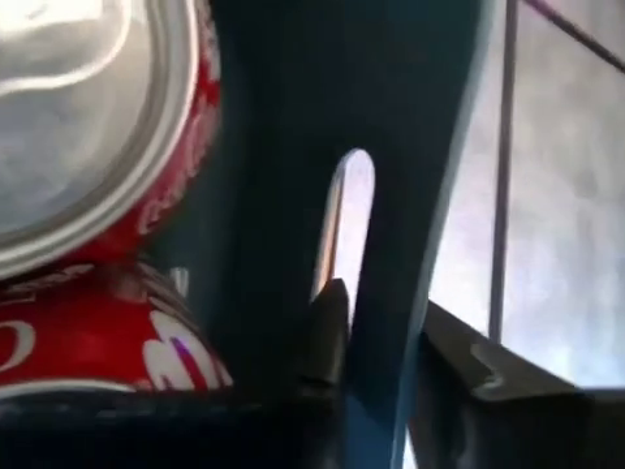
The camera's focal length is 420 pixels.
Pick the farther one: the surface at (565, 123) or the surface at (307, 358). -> the surface at (565, 123)
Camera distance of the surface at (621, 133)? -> 1.86 meters
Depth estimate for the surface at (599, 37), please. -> 1.81 meters
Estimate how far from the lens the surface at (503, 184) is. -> 1.43 meters
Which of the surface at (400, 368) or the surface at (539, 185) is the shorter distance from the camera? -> the surface at (400, 368)
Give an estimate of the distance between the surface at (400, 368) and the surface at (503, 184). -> 1.51 meters
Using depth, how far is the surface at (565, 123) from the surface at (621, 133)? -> 0.44 meters
